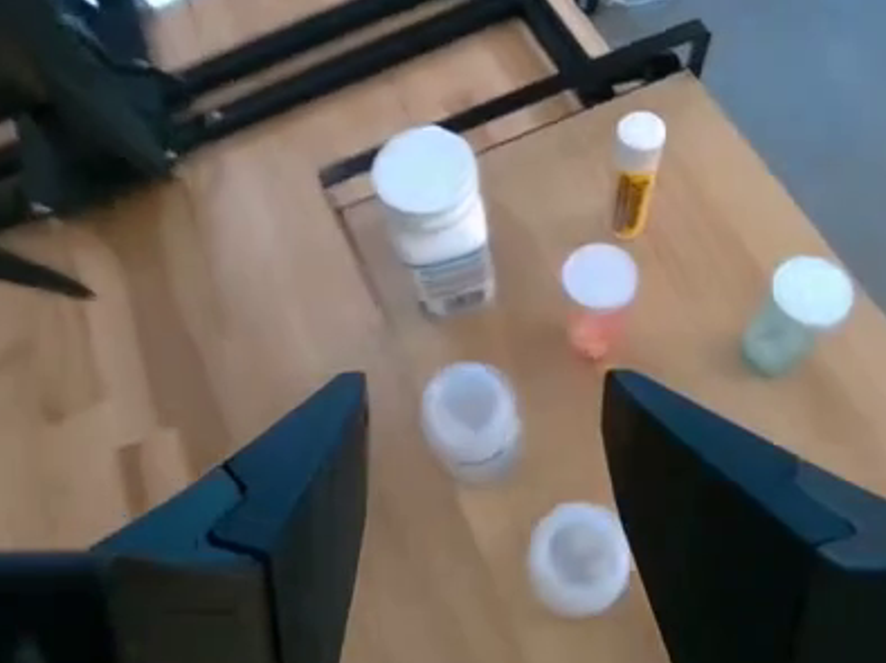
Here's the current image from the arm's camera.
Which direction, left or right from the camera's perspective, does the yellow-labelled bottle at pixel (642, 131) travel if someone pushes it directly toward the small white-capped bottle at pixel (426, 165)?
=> left
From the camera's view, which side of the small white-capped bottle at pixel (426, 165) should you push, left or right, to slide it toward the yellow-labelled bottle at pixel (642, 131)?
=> left
